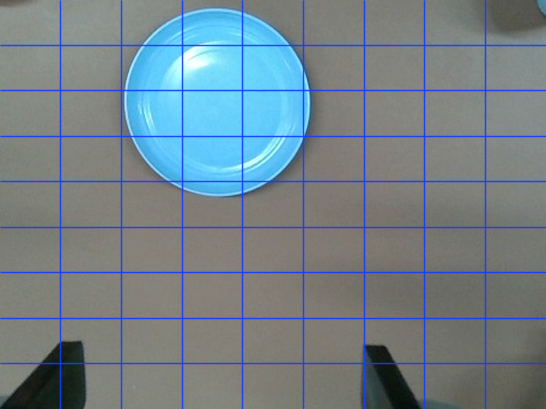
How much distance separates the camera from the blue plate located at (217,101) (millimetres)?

Roughly 510mm.

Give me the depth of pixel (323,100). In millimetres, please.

Roughly 517mm.

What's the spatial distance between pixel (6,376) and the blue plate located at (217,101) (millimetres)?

Roughly 446mm.

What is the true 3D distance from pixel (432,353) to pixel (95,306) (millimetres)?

Roughly 417mm.

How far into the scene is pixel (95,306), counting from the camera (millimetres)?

Roughly 576mm.

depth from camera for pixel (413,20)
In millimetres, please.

Roughly 497mm.

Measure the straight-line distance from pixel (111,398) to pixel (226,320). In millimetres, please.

Roughly 187mm.

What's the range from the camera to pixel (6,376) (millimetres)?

Roughly 601mm.

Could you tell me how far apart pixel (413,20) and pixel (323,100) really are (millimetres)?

Roughly 127mm.

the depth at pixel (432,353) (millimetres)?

Roughly 590mm.

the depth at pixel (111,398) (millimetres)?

Roughly 607mm.

